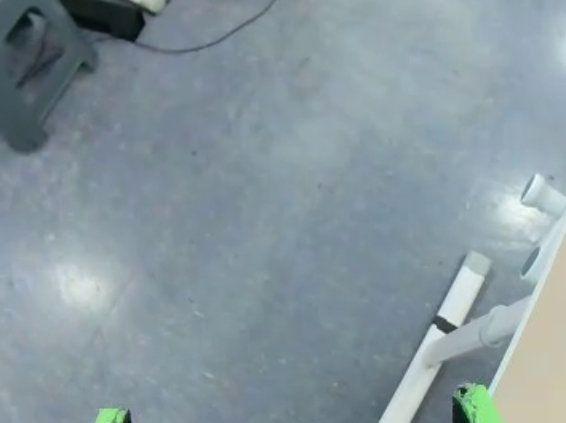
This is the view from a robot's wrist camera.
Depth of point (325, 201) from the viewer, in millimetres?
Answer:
1413 mm
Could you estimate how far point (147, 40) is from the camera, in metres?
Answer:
1.614 m
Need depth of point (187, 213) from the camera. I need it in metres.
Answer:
1.424 m
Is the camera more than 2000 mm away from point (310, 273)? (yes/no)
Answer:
no
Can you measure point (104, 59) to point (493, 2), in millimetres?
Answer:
1161 mm
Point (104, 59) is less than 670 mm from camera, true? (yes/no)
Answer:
no
